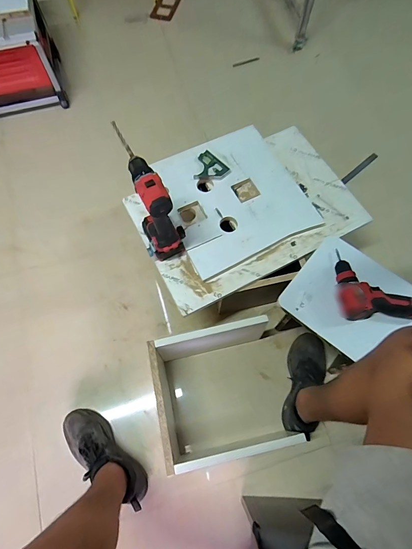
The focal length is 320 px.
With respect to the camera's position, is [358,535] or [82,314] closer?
[358,535]

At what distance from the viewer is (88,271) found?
3.702 feet

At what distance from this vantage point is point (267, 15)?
1.64 m

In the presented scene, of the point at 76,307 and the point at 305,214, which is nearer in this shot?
the point at 305,214

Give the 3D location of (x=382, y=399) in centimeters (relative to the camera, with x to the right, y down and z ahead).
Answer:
(27.6, 19.6, 49.5)

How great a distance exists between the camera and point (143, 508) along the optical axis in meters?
0.79

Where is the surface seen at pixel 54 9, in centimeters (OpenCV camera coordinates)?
(-72.6, -126.3, 155.9)

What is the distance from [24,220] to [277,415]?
1.07 meters

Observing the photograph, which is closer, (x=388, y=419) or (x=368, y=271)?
(x=388, y=419)

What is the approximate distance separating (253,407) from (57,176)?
1.11 m

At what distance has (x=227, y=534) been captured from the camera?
790mm

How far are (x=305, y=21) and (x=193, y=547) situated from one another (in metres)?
1.88

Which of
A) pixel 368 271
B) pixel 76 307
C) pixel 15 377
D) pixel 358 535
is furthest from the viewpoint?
pixel 76 307

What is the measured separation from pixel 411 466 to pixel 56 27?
2044 mm

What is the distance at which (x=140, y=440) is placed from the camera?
87.3 cm

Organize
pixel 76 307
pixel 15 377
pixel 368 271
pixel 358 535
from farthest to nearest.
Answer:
pixel 76 307 → pixel 15 377 → pixel 368 271 → pixel 358 535

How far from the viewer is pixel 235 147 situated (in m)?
0.96

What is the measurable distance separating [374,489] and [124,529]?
0.65 m

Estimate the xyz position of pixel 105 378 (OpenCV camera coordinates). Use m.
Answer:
(-0.304, 0.316, 0.956)

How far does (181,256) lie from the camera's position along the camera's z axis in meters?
0.86

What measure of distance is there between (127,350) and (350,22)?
1.90 m

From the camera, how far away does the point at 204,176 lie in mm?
940

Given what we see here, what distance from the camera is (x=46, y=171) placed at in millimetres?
1265
